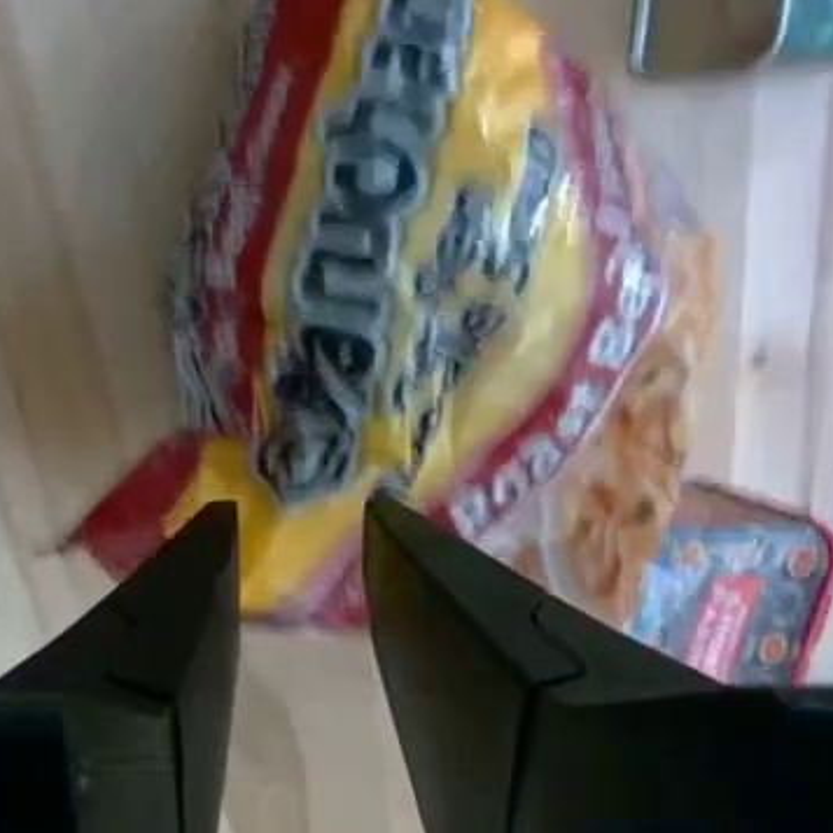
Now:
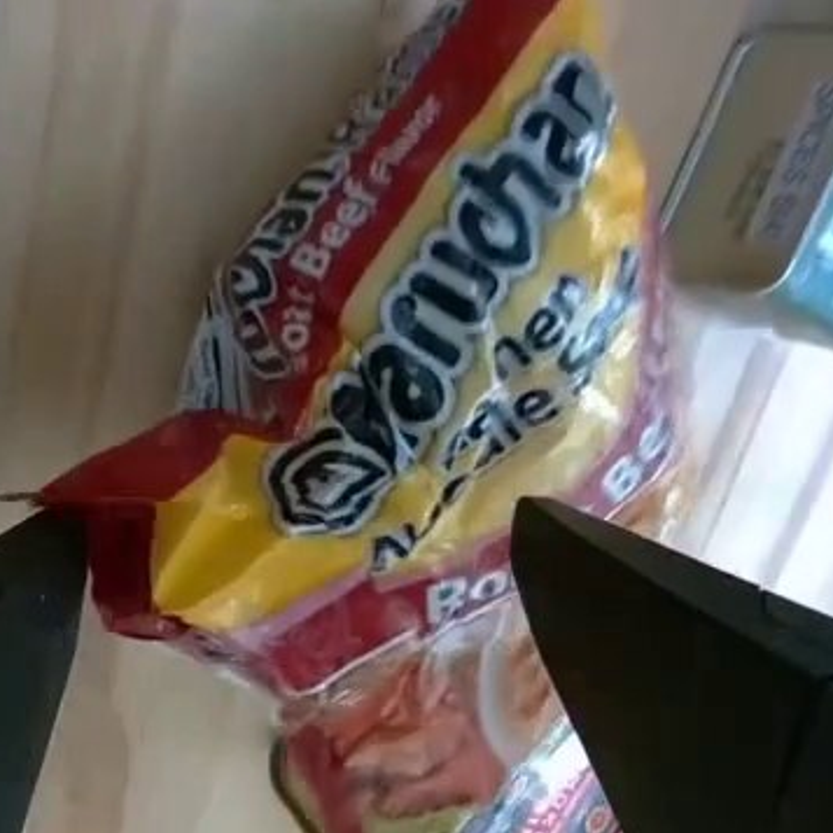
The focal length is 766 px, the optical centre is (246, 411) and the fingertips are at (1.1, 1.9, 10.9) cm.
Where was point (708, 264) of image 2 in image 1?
[700, 50]
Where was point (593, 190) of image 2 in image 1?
[471, 88]
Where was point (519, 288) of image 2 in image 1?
[414, 224]
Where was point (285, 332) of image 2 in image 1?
[220, 347]
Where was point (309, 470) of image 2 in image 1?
[286, 452]
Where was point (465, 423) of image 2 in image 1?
[406, 364]
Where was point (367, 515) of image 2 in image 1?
[349, 473]
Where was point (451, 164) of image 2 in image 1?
[315, 129]
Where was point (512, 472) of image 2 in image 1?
[483, 379]
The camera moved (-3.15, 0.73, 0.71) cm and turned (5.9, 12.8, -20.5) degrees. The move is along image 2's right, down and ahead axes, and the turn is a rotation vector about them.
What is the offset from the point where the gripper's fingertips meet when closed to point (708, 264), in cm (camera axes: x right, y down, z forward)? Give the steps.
Same point in image 1: (700, 50)
Lens distortion: small
Corrected for the turn = (700, 50) rotated by (-5.9, -12.8, 20.5) degrees = (554, 300)
Parallax in x = 554 - 708 = -154 px
Pixels from centre = 554 - 246 = 308 px
Depth = (focal length * move right - pixels from centre * move ahead) / parallax = (766 * (-3.15) - 308 * 0.71) / (-154) = (-2412.9 - 218.68) / (-154) = -2631.58 / (-154) = 17.1 cm
Right of the camera = (x - centre x) * depth / focal length = (708 - 246) * 17.1 / 766 = 10.3 cm
Down from the camera = (y - centre y) * depth / focal length = (264 - 411) * 17.1 / 766 = -3.3 cm
From the fingertips = (right, down, depth) - fingertips = (10.3, -3.3, 17.1) - (1.1, 1.9, 10.9) = (9.2, -5.2, 6.2) cm
If I closed now, would that point be between the fingertips? no
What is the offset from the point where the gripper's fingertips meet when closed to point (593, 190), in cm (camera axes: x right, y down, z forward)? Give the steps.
Same point in image 1: (471, 88)
Lens distortion: small
Corrected for the turn = (471, 88) rotated by (-5.9, -12.8, 20.5) degrees = (369, 251)
Parallax in x = 369 - 593 = -224 px
Pixels from centre = 369 - 246 = 123 px
Depth = (focal length * move right - pixels from centre * move ahead) / parallax = (766 * (-3.15) - 123 * 0.71) / (-224) = (-2412.9 - 87.33) / (-224) = -2500.23 / (-224) = 11.2 cm
Right of the camera = (x - centre x) * depth / focal length = (593 - 246) * 11.2 / 766 = 5.1 cm
Down from the camera = (y - centre y) * depth / focal length = (190 - 411) * 11.2 / 766 = -3.2 cm
From the fingertips = (right, down, depth) - fingertips = (5.1, -3.2, 11.2) - (1.1, 1.9, 10.9) = (4.0, -5.1, 0.3) cm
If I closed now, would that point be between the fingertips? no
